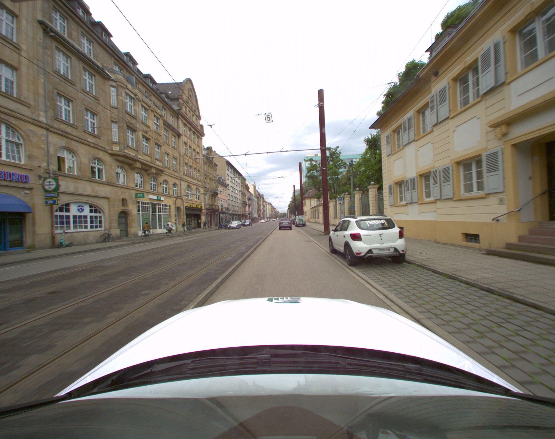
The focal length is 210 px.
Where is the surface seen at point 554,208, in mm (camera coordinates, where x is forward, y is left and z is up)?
(5863, -7713, 264)

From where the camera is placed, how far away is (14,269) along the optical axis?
8.32 meters

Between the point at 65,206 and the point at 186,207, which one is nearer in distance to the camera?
the point at 65,206

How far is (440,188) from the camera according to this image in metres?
8.89

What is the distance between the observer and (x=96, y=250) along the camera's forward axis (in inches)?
557

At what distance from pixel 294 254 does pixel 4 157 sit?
18370 mm

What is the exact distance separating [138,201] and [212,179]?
82.9 ft

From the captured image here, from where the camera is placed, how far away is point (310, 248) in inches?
423

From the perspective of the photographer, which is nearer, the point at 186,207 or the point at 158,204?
the point at 158,204

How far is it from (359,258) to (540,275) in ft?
13.7

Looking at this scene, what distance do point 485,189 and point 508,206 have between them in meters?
0.84

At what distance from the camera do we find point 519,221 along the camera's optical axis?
619cm

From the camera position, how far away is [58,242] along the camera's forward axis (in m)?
15.0

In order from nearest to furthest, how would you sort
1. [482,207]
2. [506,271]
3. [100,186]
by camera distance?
[506,271] < [482,207] < [100,186]

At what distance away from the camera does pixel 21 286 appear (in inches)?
198

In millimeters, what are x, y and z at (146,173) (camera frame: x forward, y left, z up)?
(24936, 16183, 5338)

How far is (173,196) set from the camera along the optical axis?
30.5 meters

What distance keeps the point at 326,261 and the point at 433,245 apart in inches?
185

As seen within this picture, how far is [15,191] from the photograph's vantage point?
12.9 m

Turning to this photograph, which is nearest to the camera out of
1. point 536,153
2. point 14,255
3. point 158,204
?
point 536,153

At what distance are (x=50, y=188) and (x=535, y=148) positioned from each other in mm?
24306

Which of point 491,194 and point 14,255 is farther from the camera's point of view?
point 14,255

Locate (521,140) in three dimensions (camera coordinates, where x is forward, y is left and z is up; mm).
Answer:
(5757, -6658, 2137)
